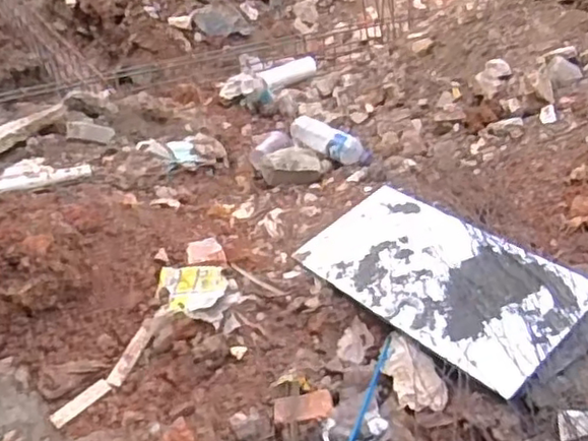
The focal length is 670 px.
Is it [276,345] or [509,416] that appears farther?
[276,345]

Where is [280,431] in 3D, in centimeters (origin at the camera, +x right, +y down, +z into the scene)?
(-1.6, 30.7, 101.0)

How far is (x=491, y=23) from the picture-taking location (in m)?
1.916

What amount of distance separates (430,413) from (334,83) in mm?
1470

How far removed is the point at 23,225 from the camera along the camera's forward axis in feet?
3.972

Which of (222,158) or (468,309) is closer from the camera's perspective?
(468,309)

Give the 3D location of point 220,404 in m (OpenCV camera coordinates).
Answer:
(-0.106, 0.275, 1.044)

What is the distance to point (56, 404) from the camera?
3.462 feet

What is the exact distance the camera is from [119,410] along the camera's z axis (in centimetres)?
104.2

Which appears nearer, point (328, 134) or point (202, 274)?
point (202, 274)

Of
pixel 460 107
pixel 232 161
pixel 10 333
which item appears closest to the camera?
pixel 10 333

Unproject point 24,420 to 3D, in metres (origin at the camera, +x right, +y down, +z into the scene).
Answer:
(-0.383, 0.285, 1.040)

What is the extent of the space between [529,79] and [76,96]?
48.80 inches

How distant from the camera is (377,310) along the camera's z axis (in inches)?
43.06

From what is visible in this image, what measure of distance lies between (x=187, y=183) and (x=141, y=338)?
545 millimetres

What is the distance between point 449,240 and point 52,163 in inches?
40.26

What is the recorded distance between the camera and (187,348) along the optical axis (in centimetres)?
109.1

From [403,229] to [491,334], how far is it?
1.028 feet

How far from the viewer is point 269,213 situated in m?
1.468

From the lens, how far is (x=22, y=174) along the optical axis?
1617 mm

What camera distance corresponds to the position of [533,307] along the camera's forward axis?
39.00 inches

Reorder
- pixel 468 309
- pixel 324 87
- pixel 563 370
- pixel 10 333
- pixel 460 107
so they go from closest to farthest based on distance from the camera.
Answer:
pixel 563 370 < pixel 468 309 < pixel 10 333 < pixel 460 107 < pixel 324 87

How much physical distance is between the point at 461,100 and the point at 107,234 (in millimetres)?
926
